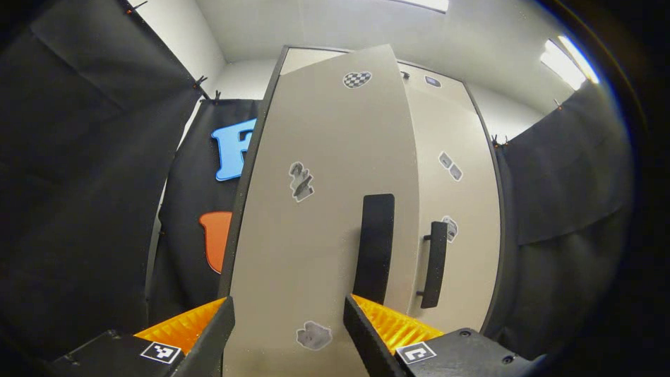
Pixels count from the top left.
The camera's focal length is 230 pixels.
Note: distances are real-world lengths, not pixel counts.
### Could you work out the distance between the spot at pixel [243, 104] and the spot at pixel [234, 183]?
51.8 centimeters

### Could you work out the distance between the spot at pixel [200, 118] and the spot at pixel [235, 116]?
18.7 centimeters

### Could you work out the distance between the spot at pixel [199, 183] and the spot at pixel [187, 243]?
28.9 centimeters

### depth from camera for the spot at pixel [200, 118]
95.5 centimeters

### Out of the spot at pixel [238, 30] and the spot at pixel [187, 243], which one is the farther away?
The spot at pixel [238, 30]

### Tell me how far into the scene the spot at pixel [199, 183] sits, measured from the camera.
81.8 centimeters

